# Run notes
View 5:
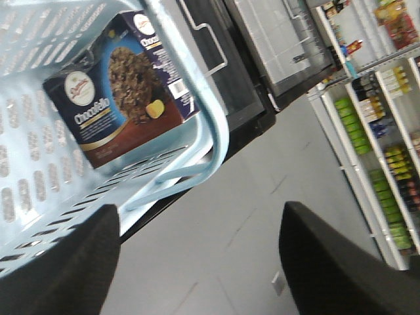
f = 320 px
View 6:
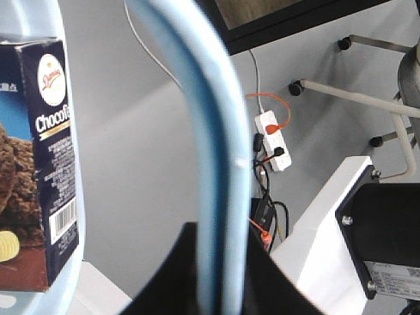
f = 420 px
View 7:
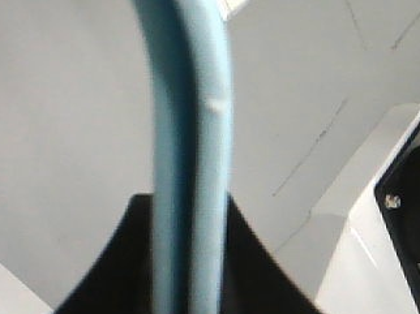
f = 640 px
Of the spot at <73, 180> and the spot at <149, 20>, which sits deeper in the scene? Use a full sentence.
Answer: Comparing how far the spot at <73, 180> and the spot at <149, 20> are from the camera, the farther is the spot at <73, 180>.
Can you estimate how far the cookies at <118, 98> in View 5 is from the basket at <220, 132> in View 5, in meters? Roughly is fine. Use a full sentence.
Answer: The vector from the basket at <220, 132> in View 5 to the cookies at <118, 98> in View 5 has a length of 0.19 m.
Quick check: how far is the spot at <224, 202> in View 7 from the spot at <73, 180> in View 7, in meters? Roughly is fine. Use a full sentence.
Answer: The direct distance between the spot at <224, 202> in View 7 and the spot at <73, 180> in View 7 works out to 1.33 m.
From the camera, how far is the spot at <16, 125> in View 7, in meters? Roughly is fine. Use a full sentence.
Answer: The distance from the camera to the spot at <16, 125> in View 7 is 1.27 m.
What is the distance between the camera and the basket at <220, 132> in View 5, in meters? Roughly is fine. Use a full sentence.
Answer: Measured from the camera, the basket at <220, 132> in View 5 is 0.20 m away.
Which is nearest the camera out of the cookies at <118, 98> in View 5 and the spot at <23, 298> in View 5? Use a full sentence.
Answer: When the cookies at <118, 98> in View 5 and the spot at <23, 298> in View 5 are compared by distance to the camera, the closer is the spot at <23, 298> in View 5.
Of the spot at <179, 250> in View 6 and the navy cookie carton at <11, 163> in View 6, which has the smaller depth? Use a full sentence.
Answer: Comparing the spot at <179, 250> in View 6 and the navy cookie carton at <11, 163> in View 6, the smaller distance from the camera belongs to the spot at <179, 250> in View 6.
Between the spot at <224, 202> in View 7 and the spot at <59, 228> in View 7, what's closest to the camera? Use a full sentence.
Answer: Between the spot at <224, 202> in View 7 and the spot at <59, 228> in View 7, the one closer to the camera is the spot at <224, 202> in View 7.
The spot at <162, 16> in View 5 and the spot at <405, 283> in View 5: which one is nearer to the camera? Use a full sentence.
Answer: Between the spot at <162, 16> in View 5 and the spot at <405, 283> in View 5, the lens is nearest to the spot at <405, 283> in View 5.
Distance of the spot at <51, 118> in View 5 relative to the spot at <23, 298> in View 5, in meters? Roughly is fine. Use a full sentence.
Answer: The real-world distance between the spot at <23, 298> in View 5 and the spot at <51, 118> in View 5 is approximately 0.36 m.
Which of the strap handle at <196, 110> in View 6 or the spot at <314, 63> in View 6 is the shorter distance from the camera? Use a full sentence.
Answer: Of the two, the strap handle at <196, 110> in View 6 and the spot at <314, 63> in View 6, the one nearest the camera is the strap handle at <196, 110> in View 6.
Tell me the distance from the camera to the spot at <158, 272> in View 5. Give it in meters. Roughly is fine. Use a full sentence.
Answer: The depth of the spot at <158, 272> in View 5 is 1.45 m.
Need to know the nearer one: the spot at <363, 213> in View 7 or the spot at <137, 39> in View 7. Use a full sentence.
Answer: From the camera's viewpoint, the closer of the spot at <363, 213> in View 7 and the spot at <137, 39> in View 7 is the spot at <363, 213> in View 7.
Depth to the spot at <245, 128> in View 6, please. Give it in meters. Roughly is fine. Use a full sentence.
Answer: The z-distance from the camera to the spot at <245, 128> in View 6 is 0.08 m.
